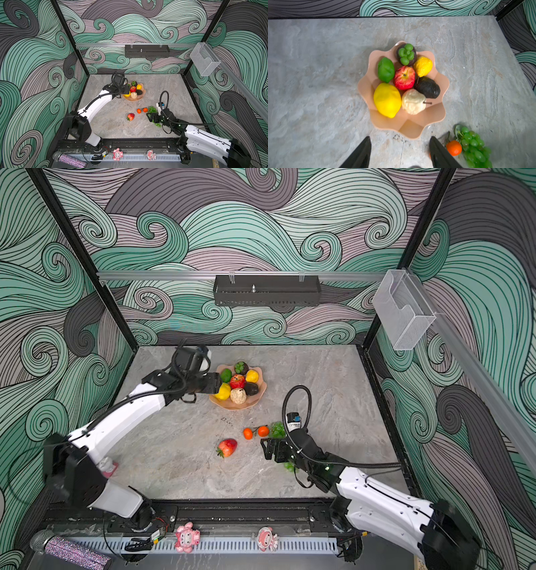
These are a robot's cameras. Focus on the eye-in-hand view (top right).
(1) Which one is closer to the fingertips here, the peach fruit bowl near column 412, row 131 or the lemon near column 387, row 100?
[A] the peach fruit bowl
[B] the lemon
Solution: B
